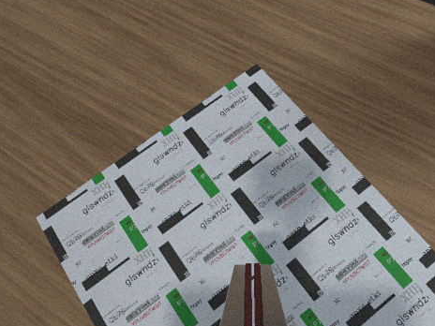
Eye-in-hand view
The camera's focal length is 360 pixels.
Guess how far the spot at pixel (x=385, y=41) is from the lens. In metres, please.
0.292 m.
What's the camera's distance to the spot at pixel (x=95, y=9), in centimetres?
35.0 cm.
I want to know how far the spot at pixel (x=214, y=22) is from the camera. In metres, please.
0.325 m.
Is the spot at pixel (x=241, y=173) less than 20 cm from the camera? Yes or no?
No.
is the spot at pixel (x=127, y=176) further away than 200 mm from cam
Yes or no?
Yes.
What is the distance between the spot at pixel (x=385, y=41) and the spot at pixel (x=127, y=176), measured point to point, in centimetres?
23.4 cm.
